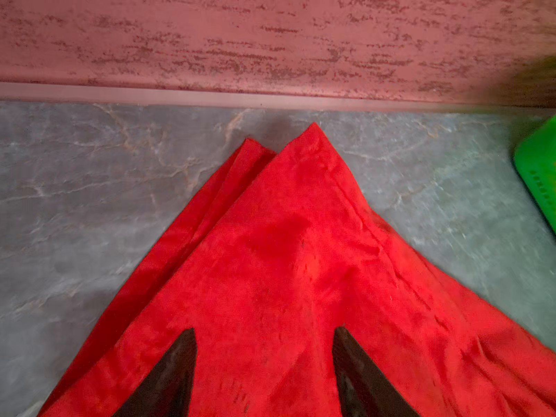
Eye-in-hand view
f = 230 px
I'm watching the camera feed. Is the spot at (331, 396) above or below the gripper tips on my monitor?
The spot at (331, 396) appears below the gripper tips in the photo.
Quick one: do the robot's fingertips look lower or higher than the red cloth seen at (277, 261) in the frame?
The robot's fingertips are lower in the frame.
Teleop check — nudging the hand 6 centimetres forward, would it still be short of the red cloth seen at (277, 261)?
Yep.
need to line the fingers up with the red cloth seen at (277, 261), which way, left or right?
From what I can see, right.
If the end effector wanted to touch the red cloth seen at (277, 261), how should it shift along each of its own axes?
Shift 1.4 centimetres right, 5.1 centimetres down and 11.1 centimetres forward.
